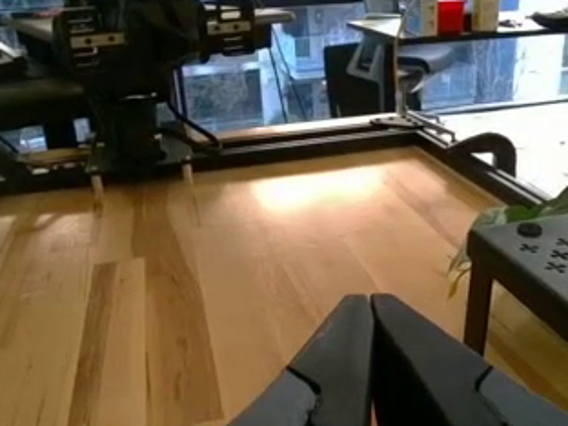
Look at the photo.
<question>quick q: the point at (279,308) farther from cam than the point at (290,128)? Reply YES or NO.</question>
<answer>NO</answer>
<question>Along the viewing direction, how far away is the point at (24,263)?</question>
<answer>54 centimetres</answer>
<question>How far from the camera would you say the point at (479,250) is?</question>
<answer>23 centimetres</answer>
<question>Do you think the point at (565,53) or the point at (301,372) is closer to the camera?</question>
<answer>the point at (301,372)</answer>
